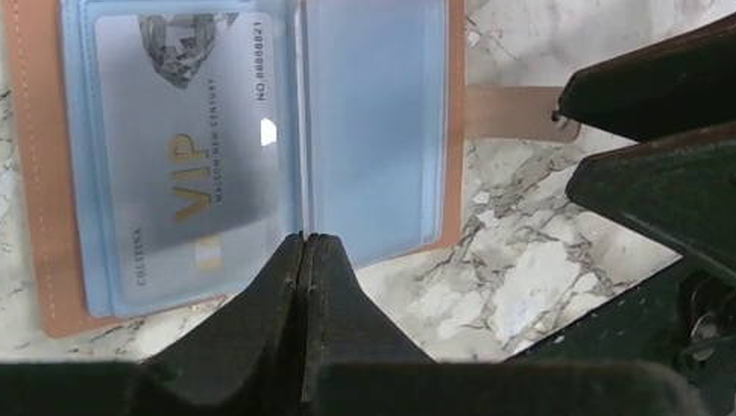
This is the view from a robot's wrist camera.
depth of the silver VIP credit card @ (193, 128):
7.9 in
pixel (396, 149) vs the brown card holder @ (31, 158) depth delta:
2.4 in
distance from camera to pixel (366, 302):
4.0 in
pixel (214, 61) z-depth:
7.8 in
